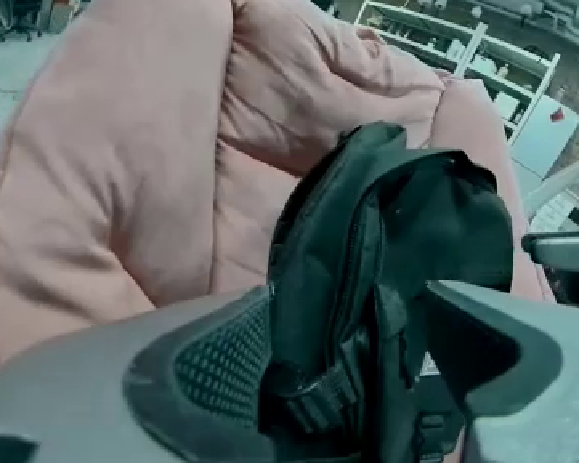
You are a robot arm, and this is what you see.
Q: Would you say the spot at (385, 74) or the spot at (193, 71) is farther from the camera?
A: spot at (385, 74)
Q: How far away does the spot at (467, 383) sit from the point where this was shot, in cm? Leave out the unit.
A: 6.7
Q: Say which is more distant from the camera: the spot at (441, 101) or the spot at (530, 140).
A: spot at (530, 140)
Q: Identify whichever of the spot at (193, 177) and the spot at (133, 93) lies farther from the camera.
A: spot at (193, 177)
